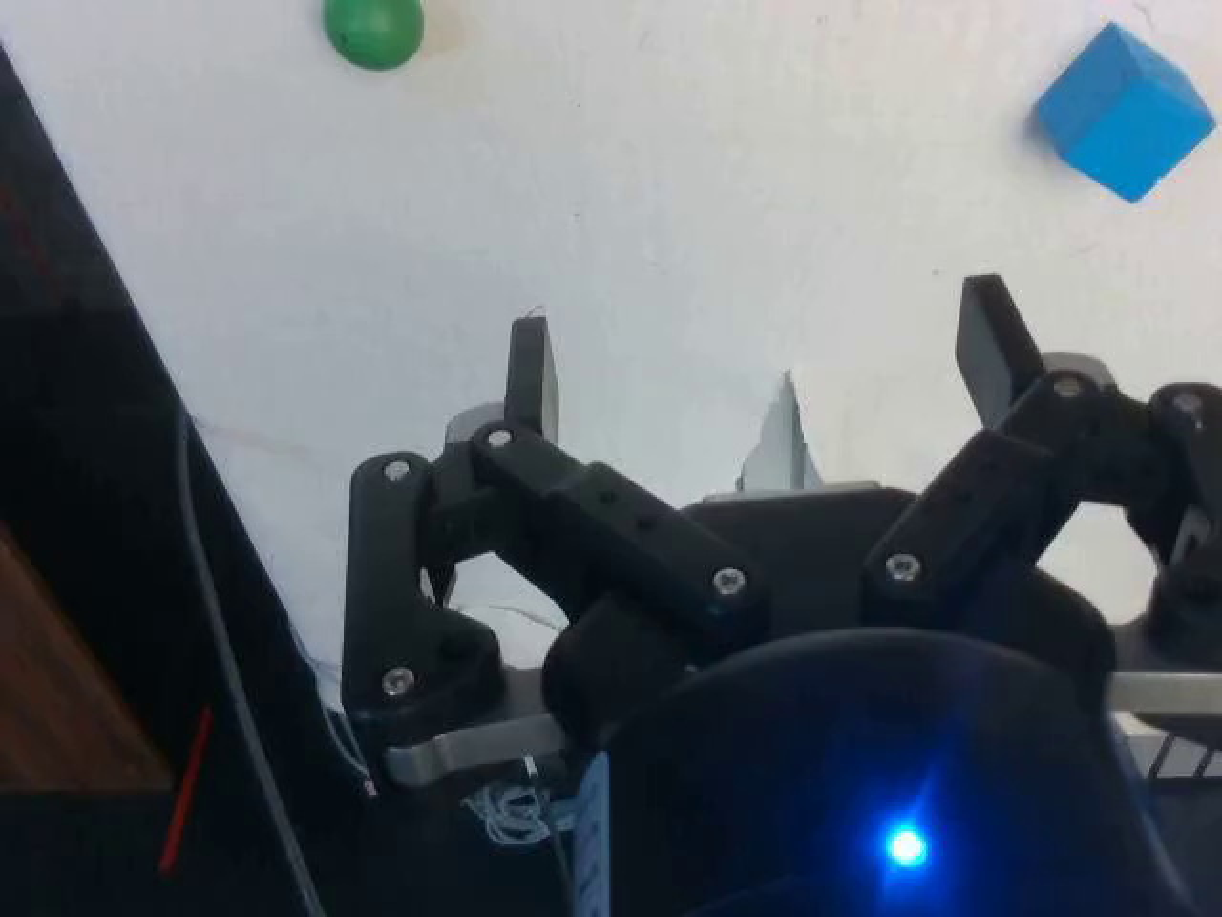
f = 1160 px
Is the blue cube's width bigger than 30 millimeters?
Yes
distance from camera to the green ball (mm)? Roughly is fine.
About 508 millimeters
